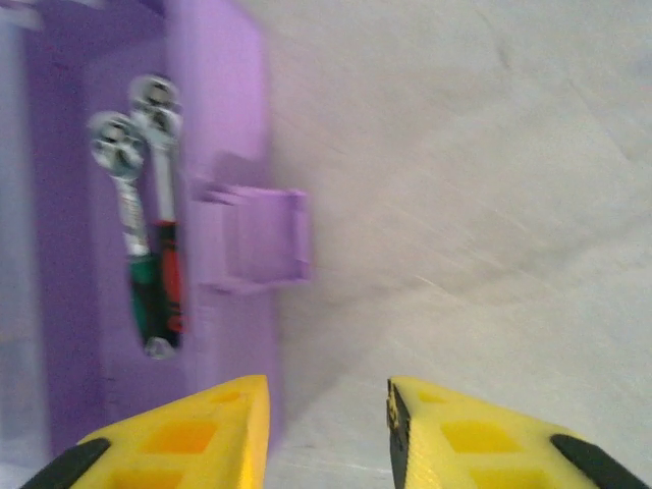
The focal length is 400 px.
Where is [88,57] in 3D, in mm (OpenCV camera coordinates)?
(-151, -122, 257)

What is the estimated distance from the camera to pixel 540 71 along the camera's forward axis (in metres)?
0.17

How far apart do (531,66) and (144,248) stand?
22.4 centimetres

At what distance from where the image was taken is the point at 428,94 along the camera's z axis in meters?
0.19

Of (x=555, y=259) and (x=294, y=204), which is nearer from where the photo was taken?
(x=555, y=259)

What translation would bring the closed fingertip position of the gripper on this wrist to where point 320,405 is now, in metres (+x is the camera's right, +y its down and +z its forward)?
(-0.002, 0.052, 0.124)

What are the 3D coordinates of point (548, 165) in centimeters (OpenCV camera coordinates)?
(9.7, -3.4, 16.9)

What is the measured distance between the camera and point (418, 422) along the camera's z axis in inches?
2.67

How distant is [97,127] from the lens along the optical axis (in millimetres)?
241

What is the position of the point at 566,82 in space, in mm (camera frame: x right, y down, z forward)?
(102, -68, 165)

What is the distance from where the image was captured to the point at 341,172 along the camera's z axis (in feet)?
0.67

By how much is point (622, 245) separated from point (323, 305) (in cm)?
13.6

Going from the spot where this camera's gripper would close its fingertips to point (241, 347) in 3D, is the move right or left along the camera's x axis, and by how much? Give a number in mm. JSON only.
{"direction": "left", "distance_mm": 38}

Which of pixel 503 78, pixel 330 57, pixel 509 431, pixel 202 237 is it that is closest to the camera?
pixel 509 431

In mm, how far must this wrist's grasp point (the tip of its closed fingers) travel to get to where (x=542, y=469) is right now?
48

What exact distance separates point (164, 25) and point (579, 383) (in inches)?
11.04

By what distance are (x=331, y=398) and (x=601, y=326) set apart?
0.429ft

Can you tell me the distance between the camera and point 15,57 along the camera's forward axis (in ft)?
0.70

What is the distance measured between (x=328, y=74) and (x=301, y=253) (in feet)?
0.30

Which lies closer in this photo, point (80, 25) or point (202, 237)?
point (202, 237)

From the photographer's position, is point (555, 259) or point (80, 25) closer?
point (555, 259)

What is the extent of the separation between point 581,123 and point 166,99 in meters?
0.21

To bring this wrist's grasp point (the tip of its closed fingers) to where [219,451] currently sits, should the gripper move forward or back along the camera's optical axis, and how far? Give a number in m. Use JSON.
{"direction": "back", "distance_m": 0.033}

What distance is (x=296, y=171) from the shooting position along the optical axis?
21.5 centimetres

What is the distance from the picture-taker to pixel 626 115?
15.7 centimetres

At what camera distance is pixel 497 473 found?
0.185ft

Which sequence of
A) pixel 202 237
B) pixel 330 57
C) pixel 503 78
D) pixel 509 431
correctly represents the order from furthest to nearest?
pixel 330 57
pixel 503 78
pixel 202 237
pixel 509 431
